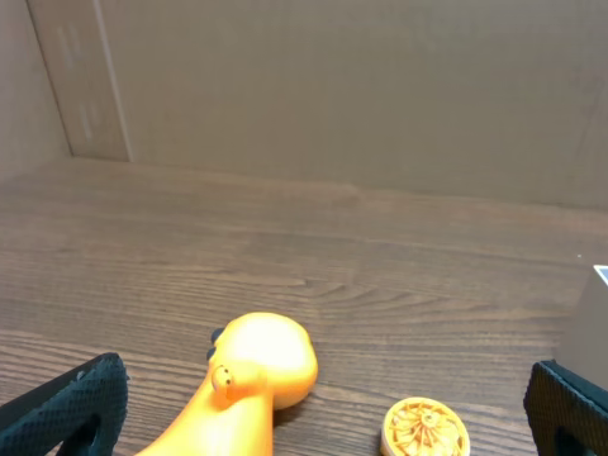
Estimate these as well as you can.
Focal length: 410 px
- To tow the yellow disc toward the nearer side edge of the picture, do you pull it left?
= no
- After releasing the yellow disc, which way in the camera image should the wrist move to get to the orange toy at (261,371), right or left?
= left
